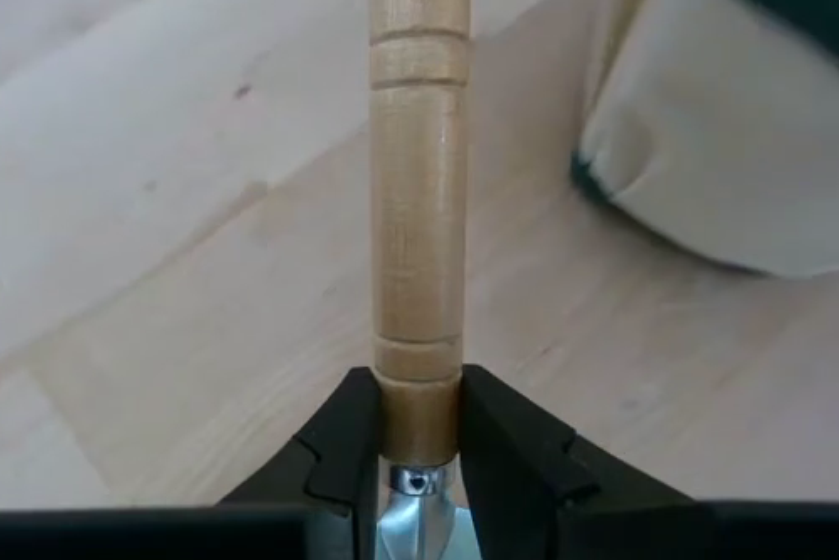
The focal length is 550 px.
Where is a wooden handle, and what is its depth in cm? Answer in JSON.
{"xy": [419, 10], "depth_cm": 8.5}
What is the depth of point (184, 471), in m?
0.158
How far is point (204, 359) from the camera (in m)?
0.167
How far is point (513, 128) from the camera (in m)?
0.194
